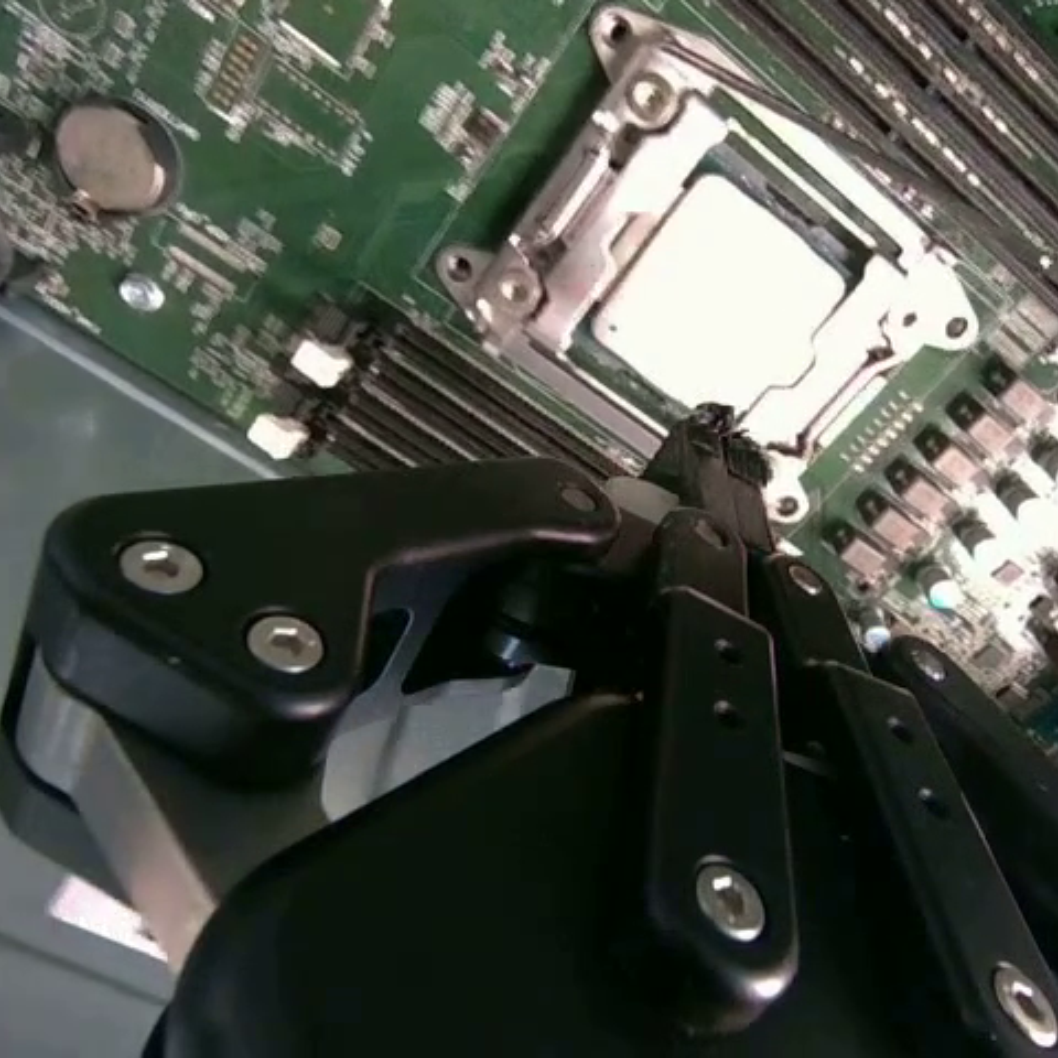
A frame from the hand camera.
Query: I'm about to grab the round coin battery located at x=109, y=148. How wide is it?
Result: 23 millimeters
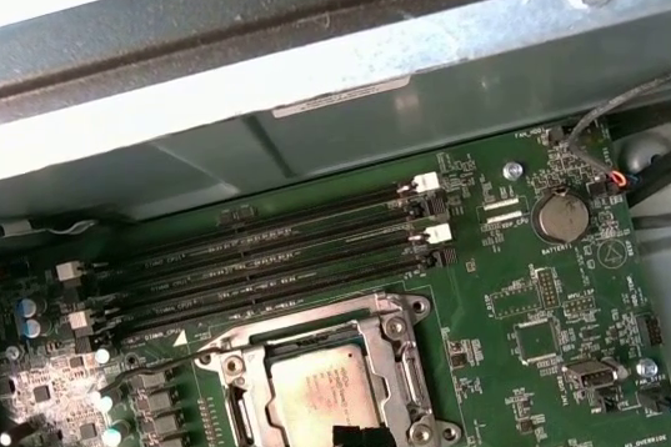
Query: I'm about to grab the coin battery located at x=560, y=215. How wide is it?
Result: 22 millimeters
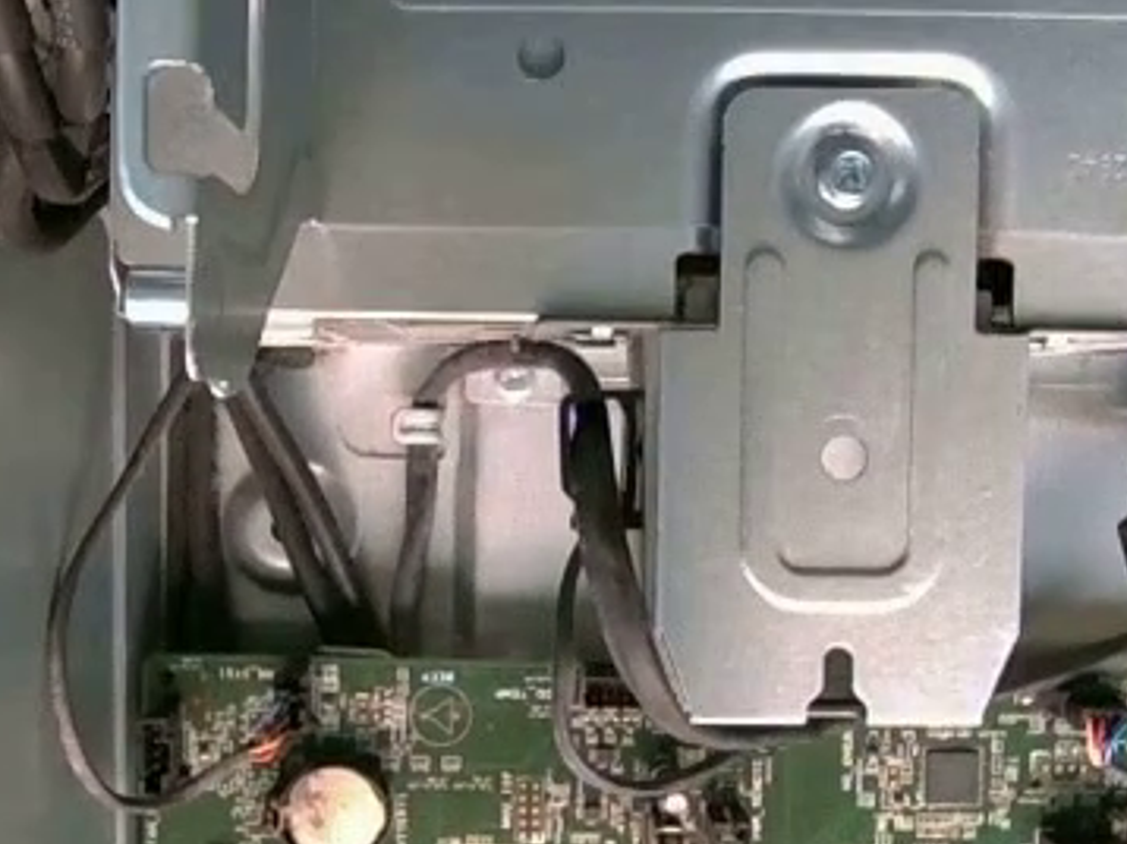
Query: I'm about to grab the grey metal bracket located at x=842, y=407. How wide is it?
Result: 49 millimeters
